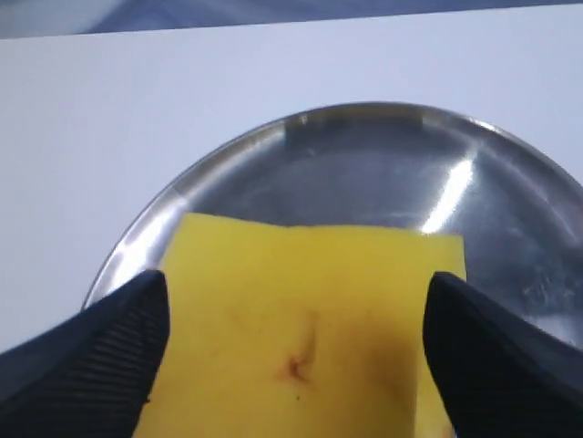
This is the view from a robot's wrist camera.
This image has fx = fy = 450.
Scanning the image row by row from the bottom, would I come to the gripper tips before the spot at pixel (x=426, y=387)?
No.
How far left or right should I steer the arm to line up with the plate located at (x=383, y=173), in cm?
About 5.5 centimetres to the right.
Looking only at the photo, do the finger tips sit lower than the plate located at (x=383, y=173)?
Yes.
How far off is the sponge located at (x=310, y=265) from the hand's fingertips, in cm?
5.6 centimetres from the fingertips.
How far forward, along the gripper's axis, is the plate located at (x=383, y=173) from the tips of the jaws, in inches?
6.1 inches ahead.
